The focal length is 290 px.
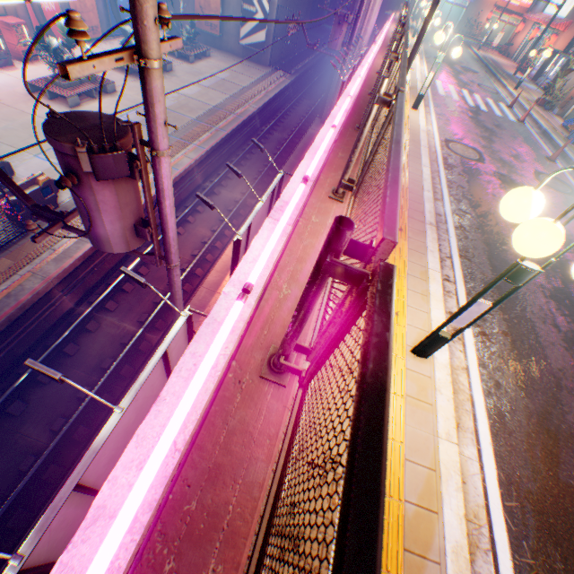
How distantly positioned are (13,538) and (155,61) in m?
10.5

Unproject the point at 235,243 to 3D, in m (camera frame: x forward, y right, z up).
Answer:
(4.83, -0.87, 0.73)

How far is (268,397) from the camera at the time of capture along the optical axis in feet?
6.28

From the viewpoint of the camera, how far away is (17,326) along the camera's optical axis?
916cm

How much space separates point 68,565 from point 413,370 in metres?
3.45

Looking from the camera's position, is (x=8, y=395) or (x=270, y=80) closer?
(x=8, y=395)

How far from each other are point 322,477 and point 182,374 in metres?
1.57

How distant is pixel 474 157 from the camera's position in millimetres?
9562

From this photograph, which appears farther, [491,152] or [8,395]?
[491,152]

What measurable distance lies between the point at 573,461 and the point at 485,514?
158cm

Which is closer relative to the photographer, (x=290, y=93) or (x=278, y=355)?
(x=278, y=355)

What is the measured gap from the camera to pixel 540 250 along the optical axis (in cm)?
194

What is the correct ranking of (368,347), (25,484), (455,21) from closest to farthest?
1. (368,347)
2. (25,484)
3. (455,21)

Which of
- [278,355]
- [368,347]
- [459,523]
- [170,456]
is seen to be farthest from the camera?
[459,523]

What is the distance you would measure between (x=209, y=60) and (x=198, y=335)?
34128 millimetres

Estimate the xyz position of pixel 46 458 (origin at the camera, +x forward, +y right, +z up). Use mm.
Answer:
(7664, -6431, -4586)

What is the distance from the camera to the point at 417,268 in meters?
4.79

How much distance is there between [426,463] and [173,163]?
1718 cm

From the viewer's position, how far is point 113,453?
3.13 metres

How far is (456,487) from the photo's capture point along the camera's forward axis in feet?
9.12

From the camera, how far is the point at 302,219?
10.6ft

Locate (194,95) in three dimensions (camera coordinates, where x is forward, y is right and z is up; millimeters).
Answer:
(21859, -7070, 14584)

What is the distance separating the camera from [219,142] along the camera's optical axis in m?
18.4
